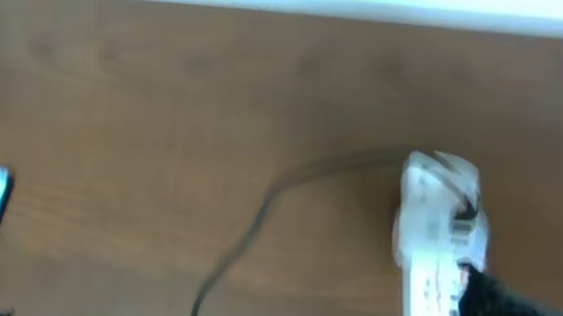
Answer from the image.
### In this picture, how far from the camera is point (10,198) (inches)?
About 17.4 in from the camera.

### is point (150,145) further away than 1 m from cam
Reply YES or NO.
NO

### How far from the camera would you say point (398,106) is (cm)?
Somewhere near 52.8 cm.

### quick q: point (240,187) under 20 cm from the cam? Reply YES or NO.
NO

